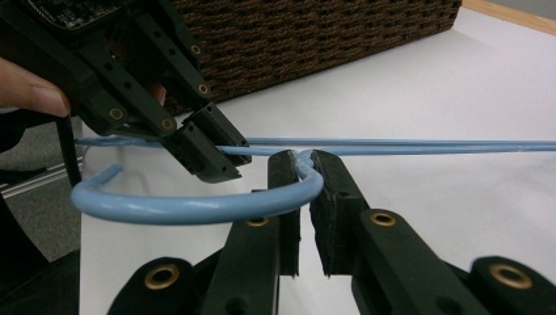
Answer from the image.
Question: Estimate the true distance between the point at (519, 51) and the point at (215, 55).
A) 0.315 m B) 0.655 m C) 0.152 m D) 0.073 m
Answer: A

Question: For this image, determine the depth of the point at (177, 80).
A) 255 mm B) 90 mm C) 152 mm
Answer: C

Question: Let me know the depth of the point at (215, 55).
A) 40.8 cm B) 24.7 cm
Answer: B

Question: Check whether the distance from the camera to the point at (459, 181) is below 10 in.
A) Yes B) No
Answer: A

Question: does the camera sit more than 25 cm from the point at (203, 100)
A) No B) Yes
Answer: A

